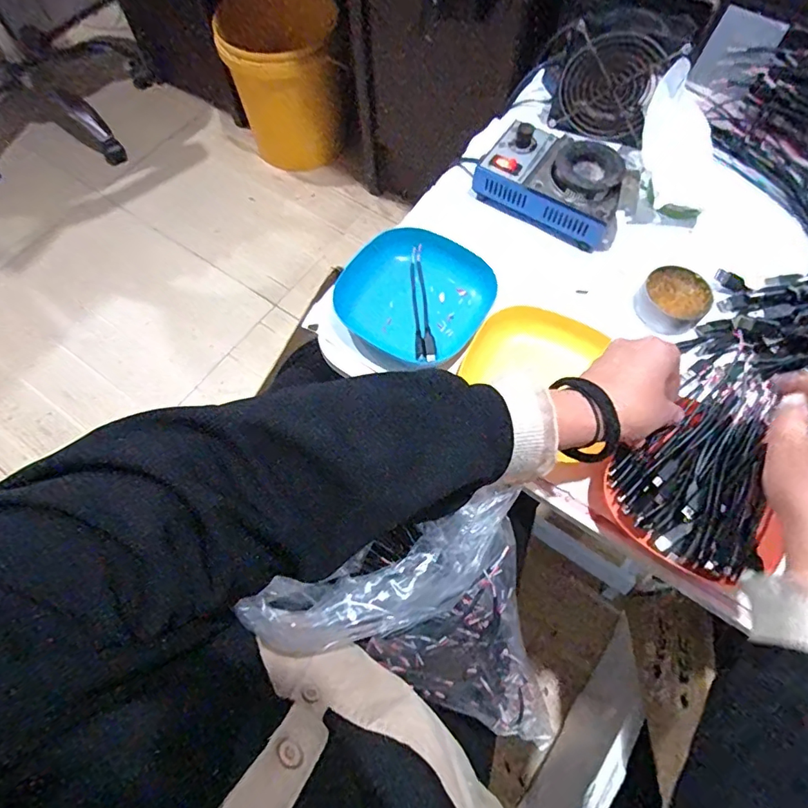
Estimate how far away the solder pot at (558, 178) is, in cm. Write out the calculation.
Edge pixels: (475, 167), (615, 234)
Actual size ≈ 16.5 cm
Size in the image = √((615 - 475)² + (234 - 167)²) = 155 px
Focal length ≈ 510 px
Depth = focal length × actual size / size in the image = 510 × 16.5 / 155 = 54.3 cm
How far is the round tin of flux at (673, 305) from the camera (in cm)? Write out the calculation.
Edge pixels: (699, 275), (647, 327)
Actual size ≈ 7.3 cm
Size in the image = √((699 - 647)² + (327 - 275)²) = 74 px
Depth = focal length × actual size / size in the image = 510 × 7.3 / 74 = 50.3 cm
